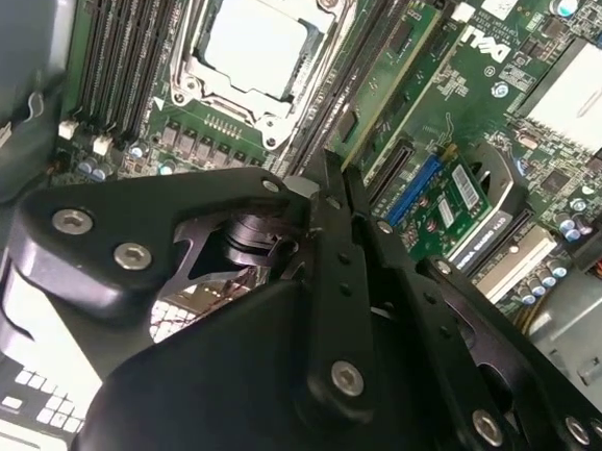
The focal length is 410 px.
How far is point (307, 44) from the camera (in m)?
0.202
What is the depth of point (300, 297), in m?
0.086
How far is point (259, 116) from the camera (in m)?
0.227
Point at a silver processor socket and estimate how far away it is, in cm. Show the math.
Pixel: (255, 39)
Edge pixels: (182, 27), (331, 62)
Apparent size = √((331 - 182)² + (62 - 27)²) = 153 px
Physical size ≈ 7.7 cm
Distance = focal length × physical size / apparent size = 410 × 7.7 / 153 = 20.6 cm
